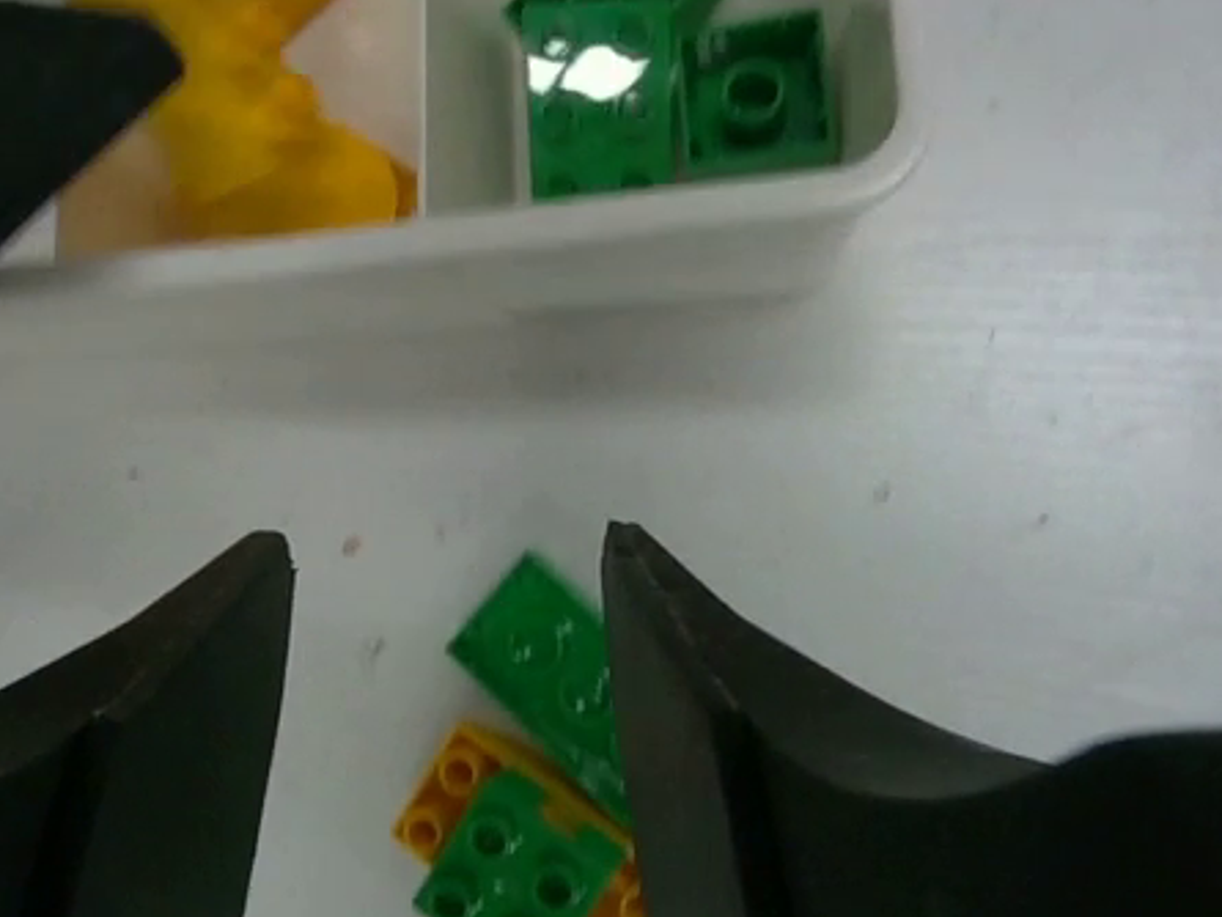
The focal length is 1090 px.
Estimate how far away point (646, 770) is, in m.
0.109
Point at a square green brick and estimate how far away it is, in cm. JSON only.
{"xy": [602, 59], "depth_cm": 23.3}
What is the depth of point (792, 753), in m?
0.072
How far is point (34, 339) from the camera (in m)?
0.301
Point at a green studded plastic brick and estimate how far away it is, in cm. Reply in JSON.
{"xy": [512, 885], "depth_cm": 22.4}
